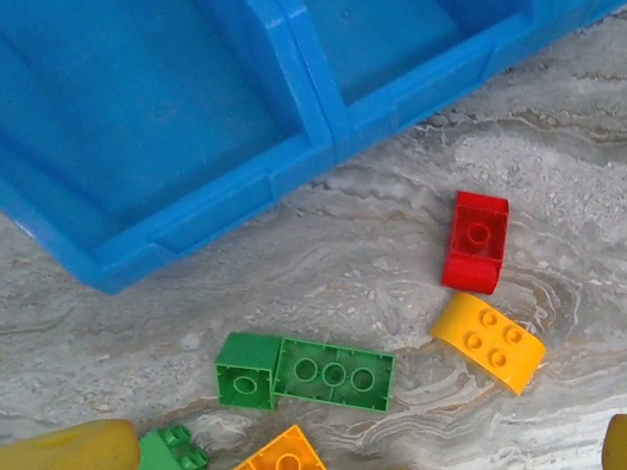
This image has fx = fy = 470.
Cropping steadily from the right border, which object starts losing pixels first: the orange block at (286, 469) or the green lego at (171, 461)?

the orange block

Which direction, right or left in the image, do you nudge the green lego at (171, 461) to move it nearer the red lego at (481, 217)?

right

Scanning the photo from right to left, which object comes up first: the orange block at (286, 469) or the yellow lego at (470, 326)?

the yellow lego

Zoomed in at the top of this image and scrolling down, which of the red lego at (481, 217) or the green lego at (171, 461) comes into view first?

the red lego

